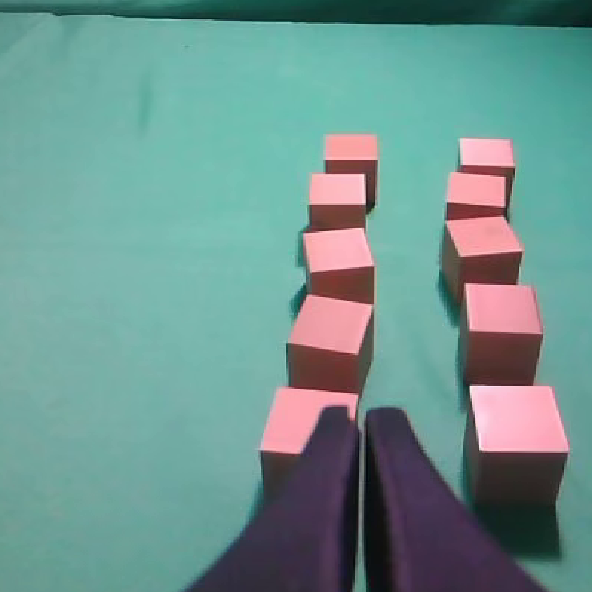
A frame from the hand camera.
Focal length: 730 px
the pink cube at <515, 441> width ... 36 mm
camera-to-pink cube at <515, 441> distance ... 243 mm
